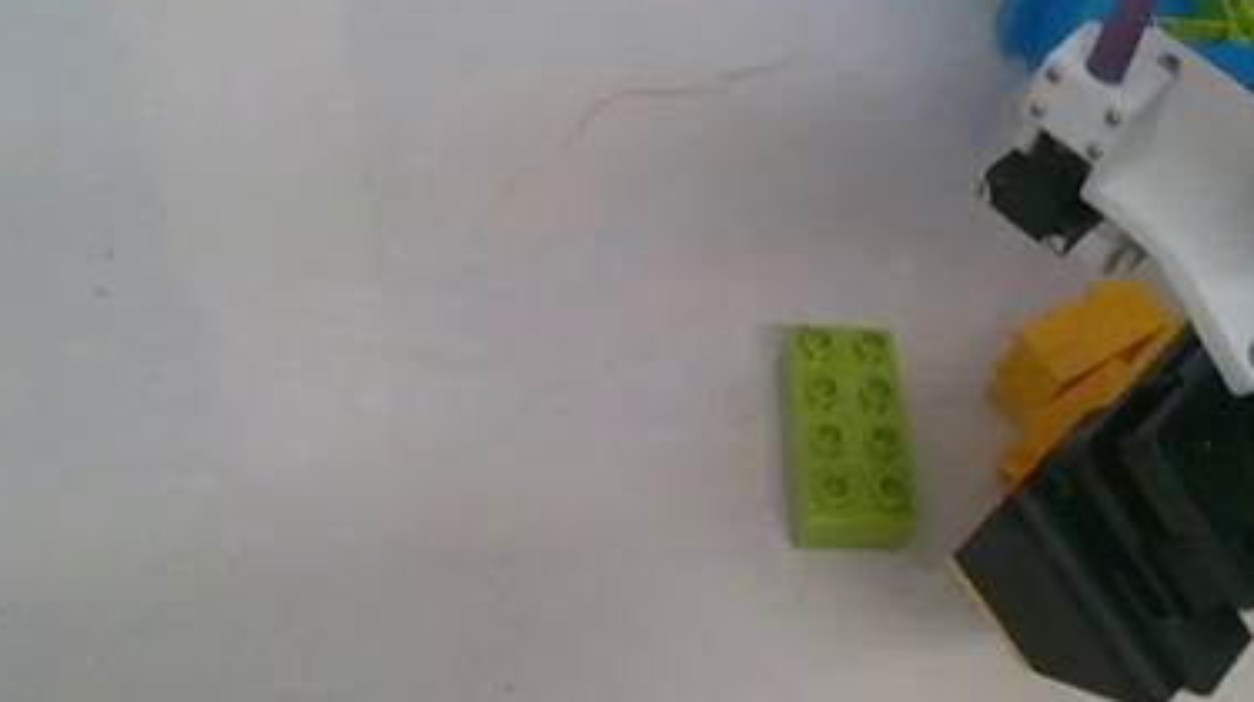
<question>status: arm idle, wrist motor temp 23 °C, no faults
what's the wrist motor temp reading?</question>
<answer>23 °C</answer>
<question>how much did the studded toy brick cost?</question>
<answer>Can't tell from a photo</answer>
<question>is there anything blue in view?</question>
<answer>Yes, there's something blue in the top right corner.</answer>
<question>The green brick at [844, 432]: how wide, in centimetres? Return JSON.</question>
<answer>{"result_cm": 3.5}</answer>
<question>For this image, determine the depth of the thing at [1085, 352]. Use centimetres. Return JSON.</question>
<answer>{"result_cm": 38.3}</answer>
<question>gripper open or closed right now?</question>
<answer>Can't tell from this view</answer>
